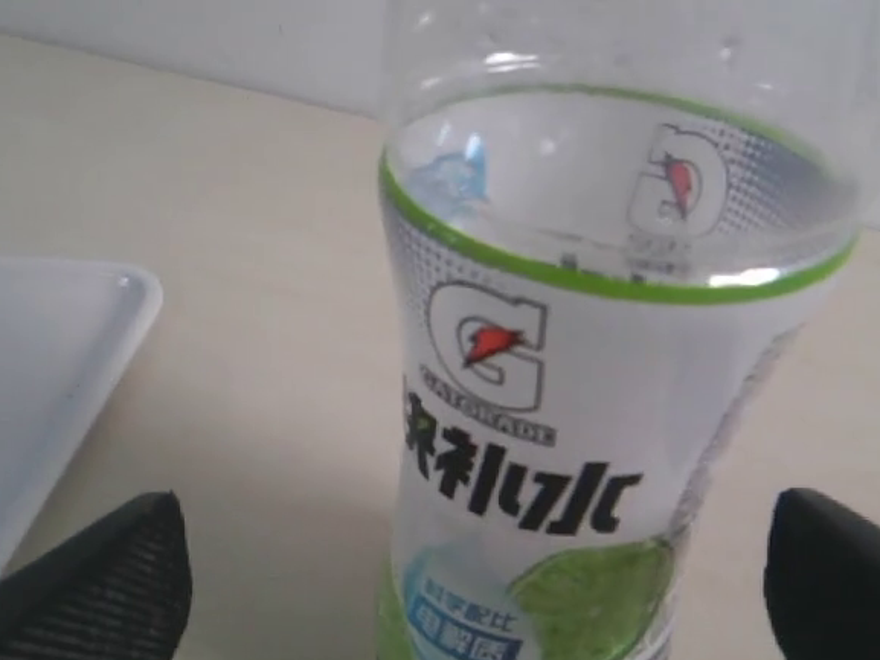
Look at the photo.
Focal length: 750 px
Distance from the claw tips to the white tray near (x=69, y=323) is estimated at 9.7 in.
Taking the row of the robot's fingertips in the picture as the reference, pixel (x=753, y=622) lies below it.
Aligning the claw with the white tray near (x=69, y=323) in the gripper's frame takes 6.3 in left and 1.1 in down.
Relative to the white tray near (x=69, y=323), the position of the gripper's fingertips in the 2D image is lower.
